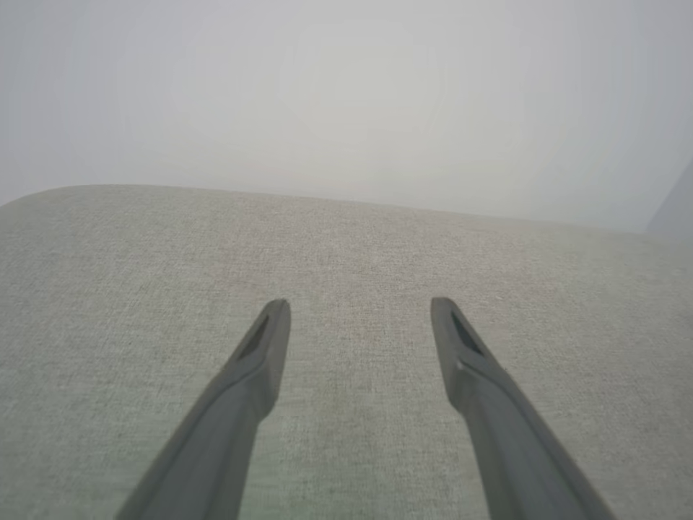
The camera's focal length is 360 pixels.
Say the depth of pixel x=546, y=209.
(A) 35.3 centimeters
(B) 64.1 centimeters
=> B
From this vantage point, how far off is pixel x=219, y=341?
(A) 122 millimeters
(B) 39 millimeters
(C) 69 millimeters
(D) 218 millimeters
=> D
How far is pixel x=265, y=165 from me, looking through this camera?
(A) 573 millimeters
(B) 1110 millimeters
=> A
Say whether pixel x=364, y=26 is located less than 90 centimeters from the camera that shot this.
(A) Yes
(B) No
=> A
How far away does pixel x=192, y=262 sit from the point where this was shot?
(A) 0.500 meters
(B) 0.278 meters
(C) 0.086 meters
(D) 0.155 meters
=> B
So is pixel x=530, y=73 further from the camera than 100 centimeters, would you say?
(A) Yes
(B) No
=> B
